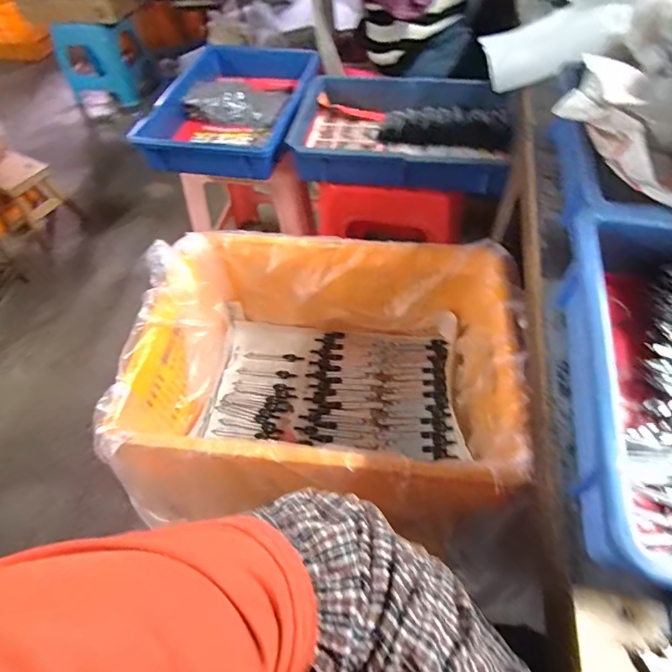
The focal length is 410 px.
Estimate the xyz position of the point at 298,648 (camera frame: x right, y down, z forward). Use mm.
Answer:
(-18, 153, 202)

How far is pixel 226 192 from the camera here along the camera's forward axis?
1.30 m

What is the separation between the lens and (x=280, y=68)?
1042mm

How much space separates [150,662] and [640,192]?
48.4 cm

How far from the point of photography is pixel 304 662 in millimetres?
204

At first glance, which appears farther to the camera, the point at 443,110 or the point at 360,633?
the point at 443,110

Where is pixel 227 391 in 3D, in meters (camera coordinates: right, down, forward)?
(-0.203, 0.103, 0.774)

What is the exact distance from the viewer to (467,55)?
3.478 feet

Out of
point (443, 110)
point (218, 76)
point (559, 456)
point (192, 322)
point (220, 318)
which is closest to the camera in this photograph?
point (559, 456)

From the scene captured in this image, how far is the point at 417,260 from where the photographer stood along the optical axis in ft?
2.11

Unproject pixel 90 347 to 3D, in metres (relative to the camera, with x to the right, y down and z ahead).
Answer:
(-0.694, 0.033, 1.167)

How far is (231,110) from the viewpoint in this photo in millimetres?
921

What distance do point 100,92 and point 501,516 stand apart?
2491 mm

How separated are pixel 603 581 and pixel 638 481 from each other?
75 millimetres

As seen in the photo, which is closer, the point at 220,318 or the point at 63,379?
the point at 220,318

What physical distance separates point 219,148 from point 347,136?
282 mm

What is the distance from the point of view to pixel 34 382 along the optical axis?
110.9 centimetres

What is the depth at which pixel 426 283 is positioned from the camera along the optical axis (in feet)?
2.16

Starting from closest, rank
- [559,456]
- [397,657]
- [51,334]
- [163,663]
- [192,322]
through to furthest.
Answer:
1. [163,663]
2. [397,657]
3. [559,456]
4. [192,322]
5. [51,334]

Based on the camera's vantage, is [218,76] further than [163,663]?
Yes

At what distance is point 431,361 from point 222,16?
218.7 cm

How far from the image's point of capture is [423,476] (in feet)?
1.45

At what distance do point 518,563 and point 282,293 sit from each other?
0.49 meters
